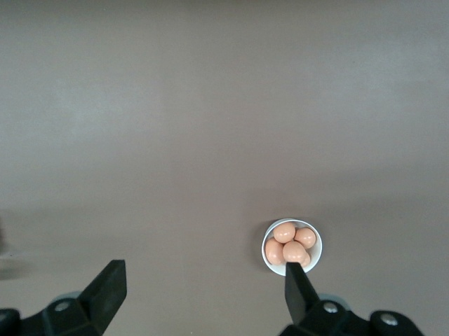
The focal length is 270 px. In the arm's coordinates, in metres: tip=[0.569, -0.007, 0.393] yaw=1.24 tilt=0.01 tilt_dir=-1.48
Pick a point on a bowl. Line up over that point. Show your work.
Bowl: pixel (315, 258)
Where the gripper would land: (219, 175)
Gap right in the image: about 0.187 m
Gap up in the image: about -0.164 m
Image right, in the arm's axes = (cos(yaw), sin(yaw)) = (cos(1.24), sin(1.24)) = (0.325, 0.946)
Image up, in the arm's axes = (-sin(yaw), cos(yaw)) = (-0.946, 0.325)
Move = gap right * image right + gap up * image up = 0.187 * (0.325, 0.946) + (-0.164) * (-0.946, 0.325) = (0.216, 0.124) m
New position = tip + move = (0.569, -0.007) + (0.216, 0.124) = (0.785, 0.117) m
Length of the move = sqrt(0.216^2 + 0.124^2) = 0.249 m
Lined up before the move (within 0.02 m)? 0.249 >= 0.02, so no
